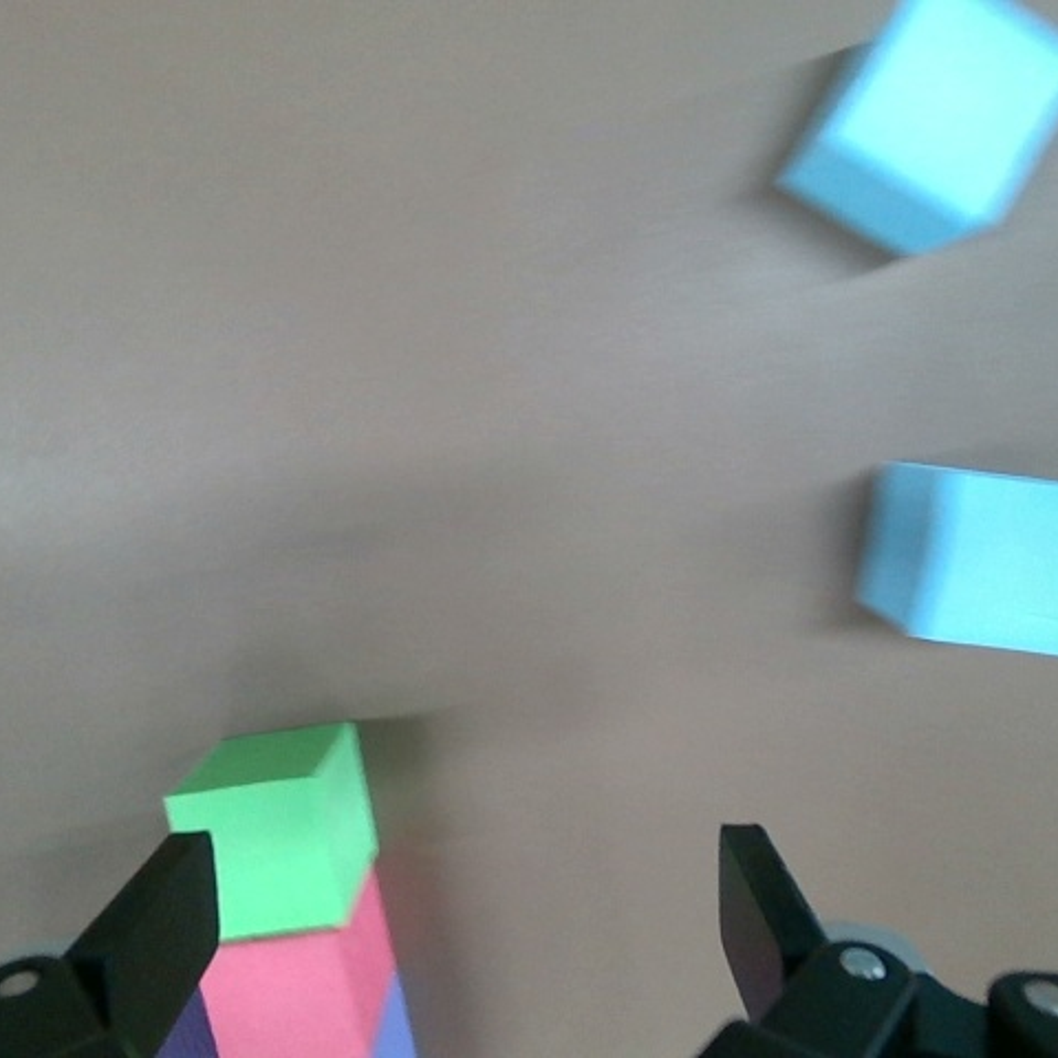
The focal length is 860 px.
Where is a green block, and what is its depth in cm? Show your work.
Position in the image: (283, 805)
Opposite edges: (256, 734), (289, 930)
Apparent size = sqrt((289 - 256)^2 + (930 - 734)^2) = 199 px
Physical size: about 8.2 cm
Distance from the camera = focal length * physical size / apparent size = 860 * 8.2 / 199 = 35.4 cm
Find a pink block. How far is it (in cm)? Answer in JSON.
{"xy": [303, 992], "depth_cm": 33.3}
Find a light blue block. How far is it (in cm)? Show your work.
Position in the image: (984, 560)
Opposite edges: (982, 644), (1004, 476)
Apparent size = sqrt((1004 - 982)^2 + (644 - 476)^2) = 169 px
Physical size: about 6.1 cm
Distance from the camera = focal length * physical size / apparent size = 860 * 6.1 / 169 = 31.0 cm
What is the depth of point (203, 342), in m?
0.35
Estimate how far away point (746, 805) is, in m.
0.38
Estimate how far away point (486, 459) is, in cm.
35.9
